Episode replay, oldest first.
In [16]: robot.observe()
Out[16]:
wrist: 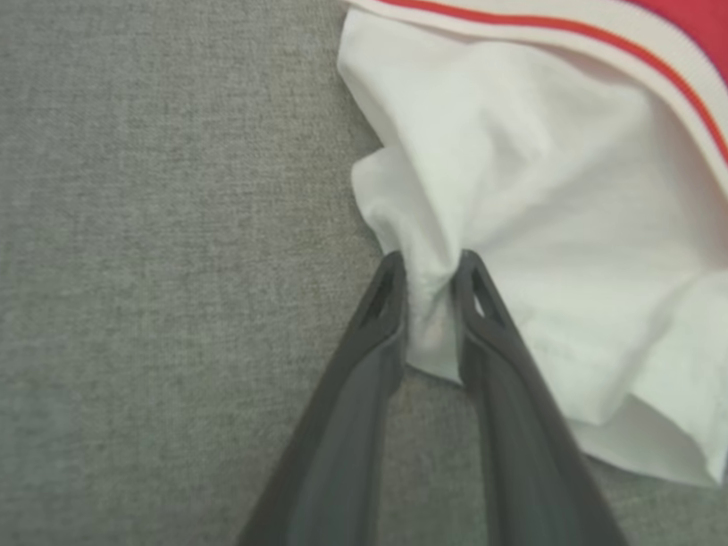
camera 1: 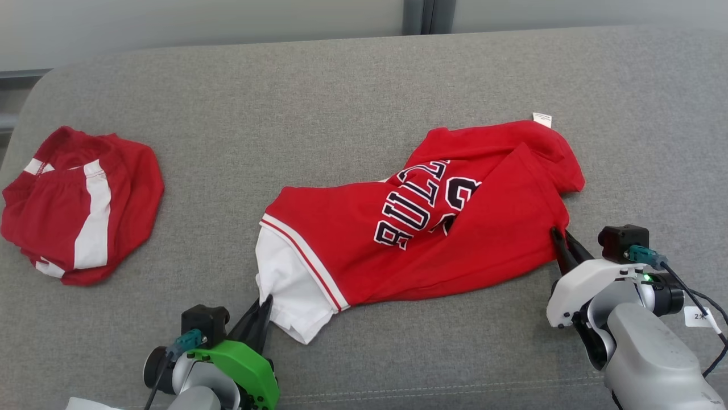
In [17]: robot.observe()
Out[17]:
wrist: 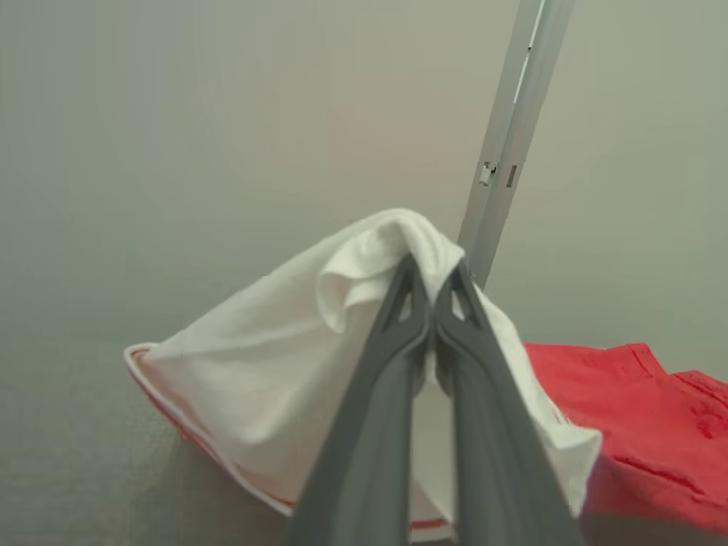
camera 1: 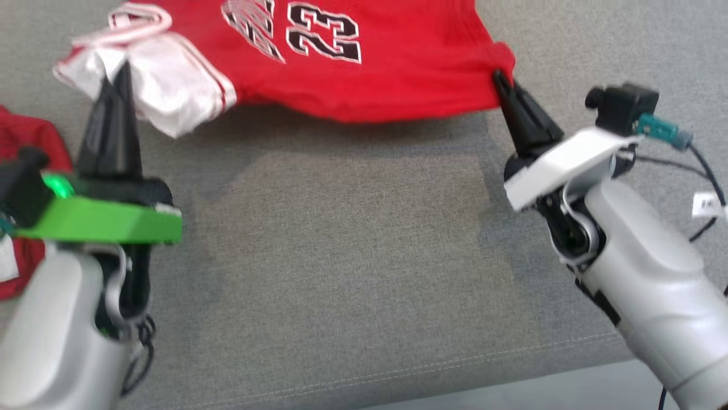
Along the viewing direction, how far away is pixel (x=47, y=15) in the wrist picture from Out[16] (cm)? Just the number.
13.0
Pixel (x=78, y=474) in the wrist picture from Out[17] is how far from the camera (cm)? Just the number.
26.0
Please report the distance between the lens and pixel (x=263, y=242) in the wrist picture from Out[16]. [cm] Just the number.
10.7
